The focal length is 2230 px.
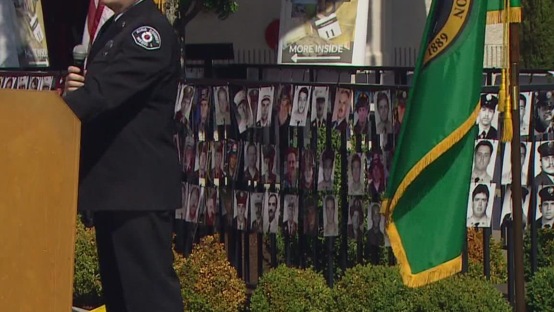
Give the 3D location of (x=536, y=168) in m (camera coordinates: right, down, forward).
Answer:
(1.42, 0.07, 12.29)

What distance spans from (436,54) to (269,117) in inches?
184

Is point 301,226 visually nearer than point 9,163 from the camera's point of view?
No

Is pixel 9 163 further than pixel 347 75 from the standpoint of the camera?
No

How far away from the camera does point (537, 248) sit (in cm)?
1399

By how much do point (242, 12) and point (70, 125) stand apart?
2930 centimetres

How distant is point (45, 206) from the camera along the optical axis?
8219mm

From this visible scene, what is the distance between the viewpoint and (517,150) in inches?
359

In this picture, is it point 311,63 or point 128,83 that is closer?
point 128,83

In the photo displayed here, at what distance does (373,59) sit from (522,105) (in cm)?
1855

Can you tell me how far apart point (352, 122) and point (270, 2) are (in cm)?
2477

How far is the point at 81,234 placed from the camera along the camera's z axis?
1581cm

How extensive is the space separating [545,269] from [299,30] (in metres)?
15.5

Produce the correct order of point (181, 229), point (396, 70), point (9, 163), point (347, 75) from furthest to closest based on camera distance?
point (347, 75) → point (396, 70) → point (181, 229) → point (9, 163)

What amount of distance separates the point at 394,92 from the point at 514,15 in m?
3.35

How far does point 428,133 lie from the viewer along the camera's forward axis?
9069mm

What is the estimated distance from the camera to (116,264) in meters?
9.01

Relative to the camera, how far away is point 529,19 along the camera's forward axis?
35.2 meters

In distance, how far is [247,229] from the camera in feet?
46.6

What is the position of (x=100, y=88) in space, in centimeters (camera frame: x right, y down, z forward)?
(-67, -26, 846)

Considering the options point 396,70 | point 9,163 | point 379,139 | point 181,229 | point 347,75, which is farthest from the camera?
point 347,75

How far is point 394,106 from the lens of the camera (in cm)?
1239

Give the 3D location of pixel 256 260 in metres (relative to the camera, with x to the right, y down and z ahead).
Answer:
(-0.15, 0.76, 16.35)
